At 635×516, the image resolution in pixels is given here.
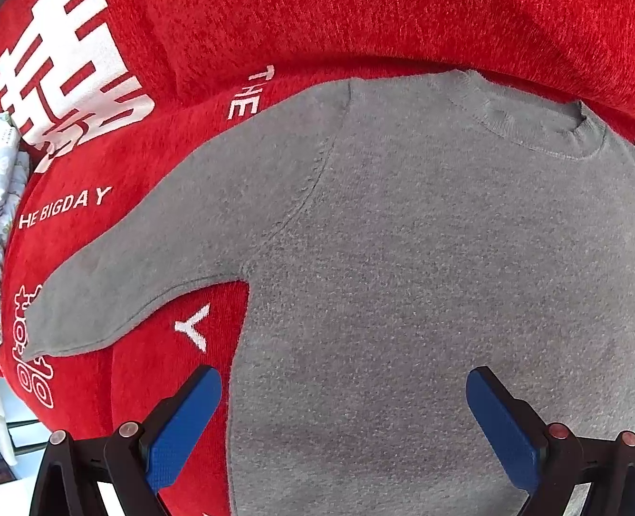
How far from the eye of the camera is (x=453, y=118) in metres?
0.192

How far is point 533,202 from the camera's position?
0.509 ft

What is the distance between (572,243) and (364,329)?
0.491ft

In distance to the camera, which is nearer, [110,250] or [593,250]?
[593,250]

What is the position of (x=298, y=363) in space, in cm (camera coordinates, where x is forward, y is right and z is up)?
(15.4, -1.1, -5.8)

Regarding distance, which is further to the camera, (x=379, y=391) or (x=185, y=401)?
(x=379, y=391)

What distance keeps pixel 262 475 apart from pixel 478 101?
30.8 cm

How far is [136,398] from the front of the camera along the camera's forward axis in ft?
0.590

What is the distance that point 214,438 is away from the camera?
15.0 centimetres

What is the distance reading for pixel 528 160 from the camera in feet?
0.546

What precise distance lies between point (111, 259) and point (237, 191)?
0.461 ft

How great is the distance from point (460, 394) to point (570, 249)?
11.9cm

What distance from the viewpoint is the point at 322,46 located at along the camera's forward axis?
222mm

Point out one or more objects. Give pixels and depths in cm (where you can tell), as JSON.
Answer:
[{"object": "red cover", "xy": [292, 20]}, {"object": "small grey knit sweater", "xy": [411, 262], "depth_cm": 16.1}]

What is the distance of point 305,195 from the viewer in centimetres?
19.2

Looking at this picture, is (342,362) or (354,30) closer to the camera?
(342,362)

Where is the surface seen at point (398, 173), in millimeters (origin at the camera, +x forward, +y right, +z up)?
(182, 52, 56)

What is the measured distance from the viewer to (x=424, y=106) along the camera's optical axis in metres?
0.203
